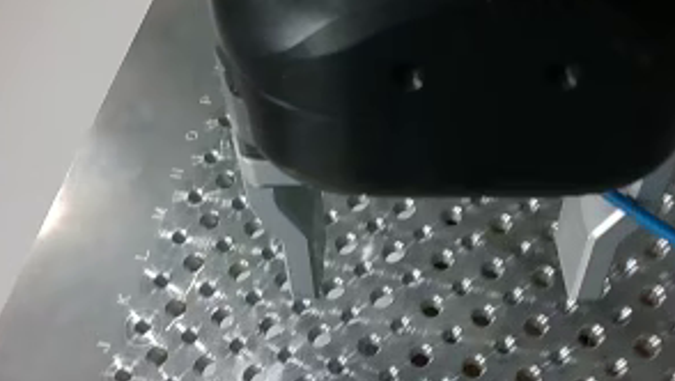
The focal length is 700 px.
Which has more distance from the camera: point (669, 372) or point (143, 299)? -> Point (143, 299)
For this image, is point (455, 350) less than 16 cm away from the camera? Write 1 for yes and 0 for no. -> 0
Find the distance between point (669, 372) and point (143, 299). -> 20.3 cm
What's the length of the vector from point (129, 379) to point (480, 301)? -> 13.8 cm
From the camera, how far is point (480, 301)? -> 26.3 cm
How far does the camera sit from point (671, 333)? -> 24.6 cm
